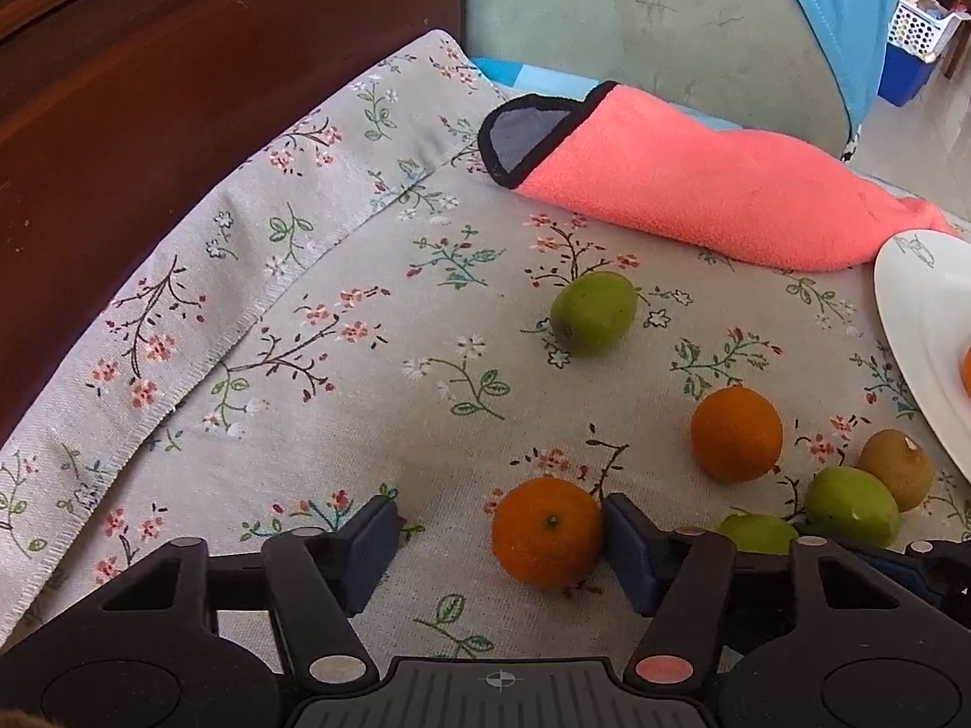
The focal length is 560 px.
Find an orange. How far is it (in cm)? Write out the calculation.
Pixel: (545, 539)
Opposite edges: (547, 476), (547, 588)
Apparent size = 588 - 476 = 112 px
Actual size ≈ 3.2 cm
Depth = focal length × actual size / apparent size = 560 × 3.2 / 112 = 16.0 cm
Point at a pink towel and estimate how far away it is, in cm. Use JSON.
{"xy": [624, 157], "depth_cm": 25.5}
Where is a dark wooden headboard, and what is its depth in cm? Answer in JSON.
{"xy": [105, 67], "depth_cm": 14.6}
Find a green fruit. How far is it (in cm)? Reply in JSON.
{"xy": [848, 502], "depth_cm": 15.3}
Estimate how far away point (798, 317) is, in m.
0.234
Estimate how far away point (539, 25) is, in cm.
37.8
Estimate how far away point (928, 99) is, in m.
1.378
